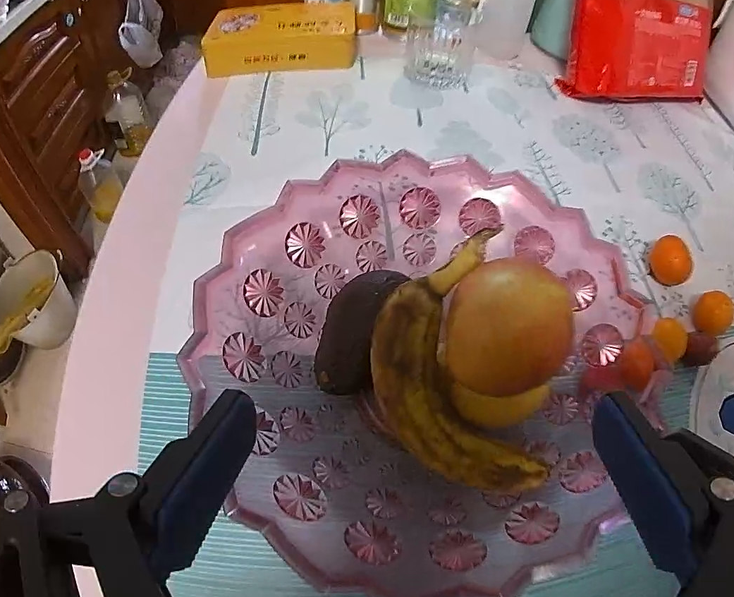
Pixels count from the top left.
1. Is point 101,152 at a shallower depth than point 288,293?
No
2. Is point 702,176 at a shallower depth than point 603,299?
No
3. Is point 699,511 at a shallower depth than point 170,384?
Yes
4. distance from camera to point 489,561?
18 centimetres
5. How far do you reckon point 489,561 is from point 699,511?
15 centimetres
